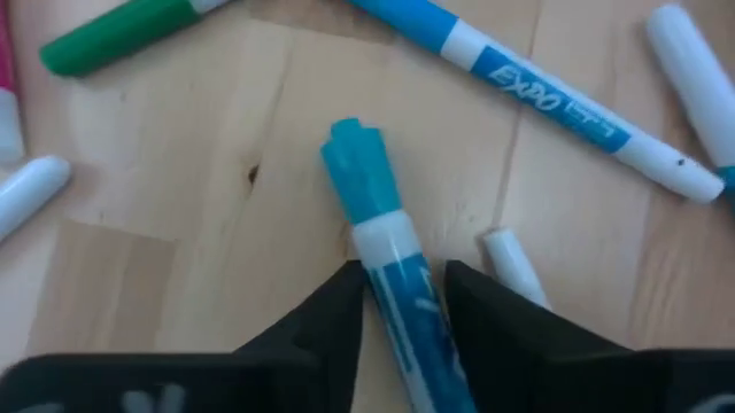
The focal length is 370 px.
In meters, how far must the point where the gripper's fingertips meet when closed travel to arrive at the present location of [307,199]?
0.037

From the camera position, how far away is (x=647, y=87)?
0.377 ft

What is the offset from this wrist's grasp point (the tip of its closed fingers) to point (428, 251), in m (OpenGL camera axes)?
(0.008, 0.006, -0.003)

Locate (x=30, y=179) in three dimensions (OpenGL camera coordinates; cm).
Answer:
(-10.0, 0.9, -10.9)

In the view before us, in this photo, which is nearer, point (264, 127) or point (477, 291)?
point (477, 291)

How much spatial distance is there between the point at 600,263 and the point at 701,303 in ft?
0.106

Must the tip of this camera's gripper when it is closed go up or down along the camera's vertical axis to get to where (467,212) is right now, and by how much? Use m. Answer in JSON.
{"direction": "up", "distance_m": 0.018}

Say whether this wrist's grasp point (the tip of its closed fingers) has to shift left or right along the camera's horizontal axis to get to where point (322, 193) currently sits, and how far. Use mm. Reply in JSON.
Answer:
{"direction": "left", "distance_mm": 25}

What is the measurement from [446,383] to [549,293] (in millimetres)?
42

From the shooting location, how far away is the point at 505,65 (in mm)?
106

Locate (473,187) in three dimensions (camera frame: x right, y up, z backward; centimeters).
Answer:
(3.2, 0.7, -11.3)

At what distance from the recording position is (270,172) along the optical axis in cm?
11.4

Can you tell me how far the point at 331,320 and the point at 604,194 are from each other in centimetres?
9.4

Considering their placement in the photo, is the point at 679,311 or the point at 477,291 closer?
the point at 477,291

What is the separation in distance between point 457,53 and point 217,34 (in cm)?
7.5

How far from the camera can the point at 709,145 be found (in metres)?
0.107

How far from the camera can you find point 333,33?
0.116m

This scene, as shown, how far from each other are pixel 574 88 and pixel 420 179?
5.2cm

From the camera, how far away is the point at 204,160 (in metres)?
0.114

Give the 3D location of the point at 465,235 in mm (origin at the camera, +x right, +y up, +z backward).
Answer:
(29, -8, -113)

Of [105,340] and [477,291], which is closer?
[477,291]

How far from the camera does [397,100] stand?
4.53 inches

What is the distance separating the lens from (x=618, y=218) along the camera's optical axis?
0.113m

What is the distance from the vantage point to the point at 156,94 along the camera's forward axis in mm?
116

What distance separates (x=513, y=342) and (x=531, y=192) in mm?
60
